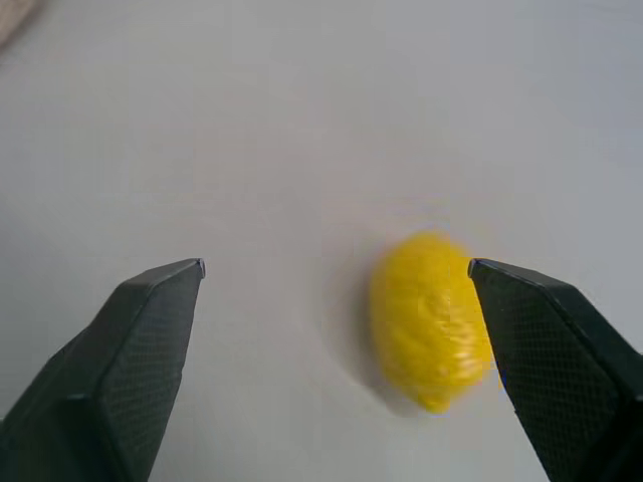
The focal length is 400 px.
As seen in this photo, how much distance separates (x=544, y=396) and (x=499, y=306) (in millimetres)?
22

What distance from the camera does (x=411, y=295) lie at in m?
0.161

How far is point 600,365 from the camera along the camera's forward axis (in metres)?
0.059

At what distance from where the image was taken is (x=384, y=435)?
0.183 metres

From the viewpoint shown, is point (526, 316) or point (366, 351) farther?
point (366, 351)

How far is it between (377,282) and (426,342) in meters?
0.034

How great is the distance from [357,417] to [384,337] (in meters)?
0.048

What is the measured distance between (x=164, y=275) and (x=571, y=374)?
75 millimetres

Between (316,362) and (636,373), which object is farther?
(316,362)

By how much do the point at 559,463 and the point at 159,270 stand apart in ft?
0.274

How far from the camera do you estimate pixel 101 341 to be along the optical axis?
2.39 inches

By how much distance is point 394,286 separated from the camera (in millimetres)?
167

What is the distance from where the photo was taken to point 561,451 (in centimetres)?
6.6

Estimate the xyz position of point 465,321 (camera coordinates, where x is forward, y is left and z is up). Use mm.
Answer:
(158, -60, -33)

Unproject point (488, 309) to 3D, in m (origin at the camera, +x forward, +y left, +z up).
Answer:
(0.093, -0.041, -0.017)

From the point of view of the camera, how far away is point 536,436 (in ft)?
0.239

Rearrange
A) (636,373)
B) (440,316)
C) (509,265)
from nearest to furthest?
(636,373)
(509,265)
(440,316)

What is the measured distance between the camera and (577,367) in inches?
2.47

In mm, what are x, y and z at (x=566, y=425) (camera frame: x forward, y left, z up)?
(65, -41, -31)

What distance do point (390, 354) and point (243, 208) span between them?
111 millimetres

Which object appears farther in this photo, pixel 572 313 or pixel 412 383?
pixel 412 383

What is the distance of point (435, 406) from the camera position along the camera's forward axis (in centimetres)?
16.1

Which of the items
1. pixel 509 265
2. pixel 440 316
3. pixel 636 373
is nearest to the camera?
pixel 636 373
